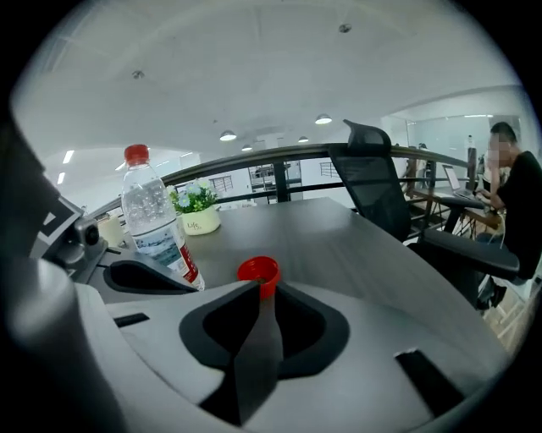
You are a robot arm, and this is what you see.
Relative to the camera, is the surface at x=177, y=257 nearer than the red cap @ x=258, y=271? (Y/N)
Y
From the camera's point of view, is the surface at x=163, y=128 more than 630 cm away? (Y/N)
N
